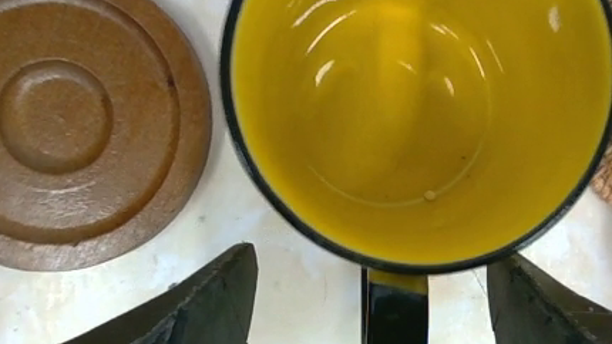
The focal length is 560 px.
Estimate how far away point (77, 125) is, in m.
0.198
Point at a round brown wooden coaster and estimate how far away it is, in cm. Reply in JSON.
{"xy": [59, 97], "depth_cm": 19.7}
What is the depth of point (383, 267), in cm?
12.1
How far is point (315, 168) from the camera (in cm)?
19.6
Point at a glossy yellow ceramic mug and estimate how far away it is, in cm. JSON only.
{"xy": [420, 68], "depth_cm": 19.6}
